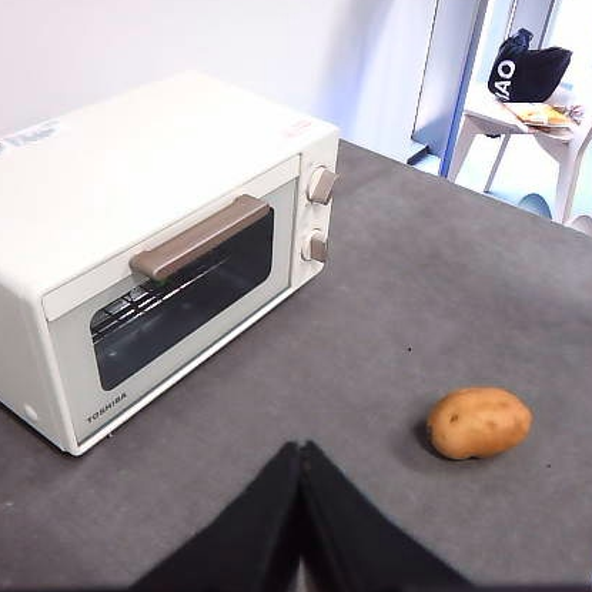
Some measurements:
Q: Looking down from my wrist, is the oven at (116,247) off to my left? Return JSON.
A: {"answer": true}
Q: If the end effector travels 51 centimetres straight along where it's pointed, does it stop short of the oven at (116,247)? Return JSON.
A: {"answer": false}
